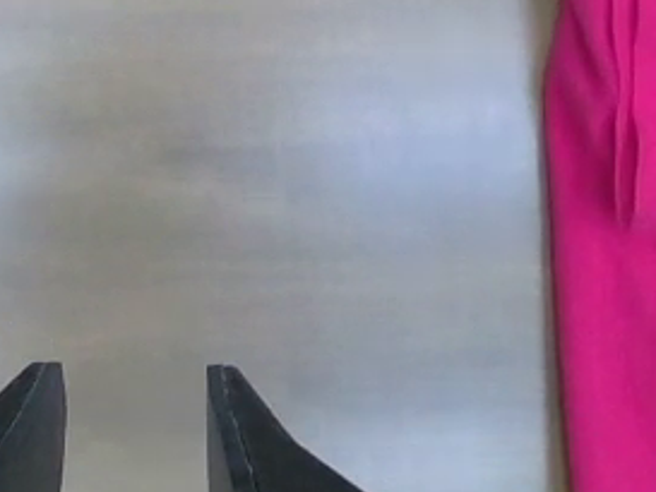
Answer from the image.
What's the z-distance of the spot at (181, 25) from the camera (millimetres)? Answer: 281 mm
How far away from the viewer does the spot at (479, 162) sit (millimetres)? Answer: 311 mm
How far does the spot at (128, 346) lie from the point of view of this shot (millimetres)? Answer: 287 mm
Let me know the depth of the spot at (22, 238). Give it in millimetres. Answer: 274 mm
